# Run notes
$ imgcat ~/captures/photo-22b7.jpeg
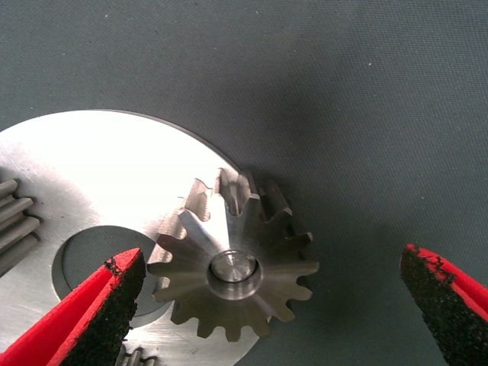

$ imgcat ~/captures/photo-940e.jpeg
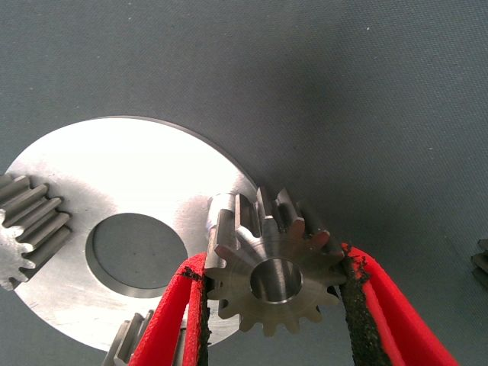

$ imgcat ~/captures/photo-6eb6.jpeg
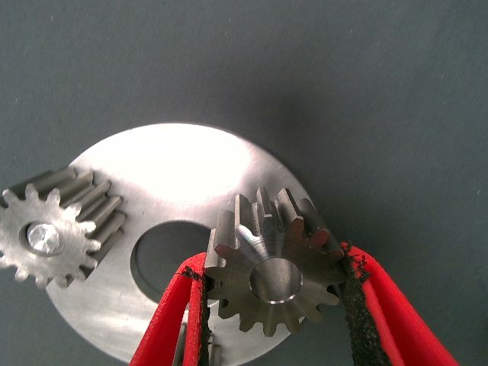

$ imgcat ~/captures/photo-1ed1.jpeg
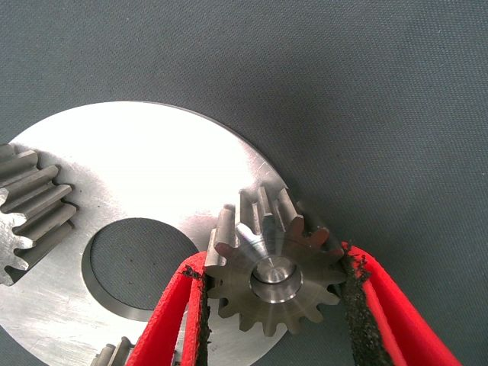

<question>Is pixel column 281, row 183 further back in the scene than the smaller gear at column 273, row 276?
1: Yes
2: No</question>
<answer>1</answer>
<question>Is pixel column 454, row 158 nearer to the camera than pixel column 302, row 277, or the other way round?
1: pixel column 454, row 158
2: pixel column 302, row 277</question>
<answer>2</answer>
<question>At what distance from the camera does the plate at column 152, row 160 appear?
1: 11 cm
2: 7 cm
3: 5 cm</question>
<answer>1</answer>
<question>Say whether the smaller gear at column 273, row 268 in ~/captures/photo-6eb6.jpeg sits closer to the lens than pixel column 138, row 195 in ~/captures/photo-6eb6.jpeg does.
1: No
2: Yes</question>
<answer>2</answer>
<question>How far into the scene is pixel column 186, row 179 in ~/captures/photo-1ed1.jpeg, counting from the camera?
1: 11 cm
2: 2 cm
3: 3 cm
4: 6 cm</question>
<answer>1</answer>
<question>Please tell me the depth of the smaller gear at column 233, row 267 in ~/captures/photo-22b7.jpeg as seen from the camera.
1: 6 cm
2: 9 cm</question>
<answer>2</answer>
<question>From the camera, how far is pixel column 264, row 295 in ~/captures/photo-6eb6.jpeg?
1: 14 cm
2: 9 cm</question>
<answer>2</answer>
